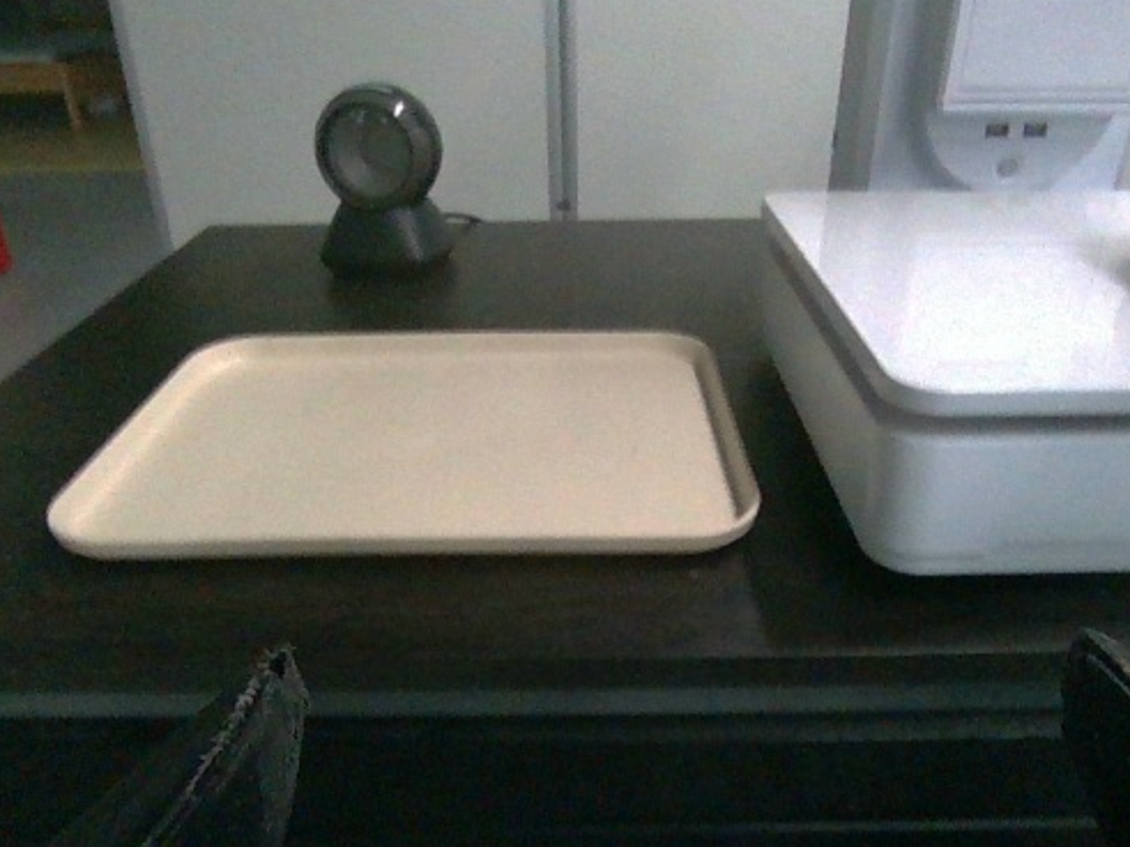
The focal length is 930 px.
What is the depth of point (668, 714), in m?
0.338
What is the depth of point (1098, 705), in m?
0.093
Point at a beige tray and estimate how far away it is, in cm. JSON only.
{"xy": [385, 440], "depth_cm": 46.9}
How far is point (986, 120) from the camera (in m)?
0.582
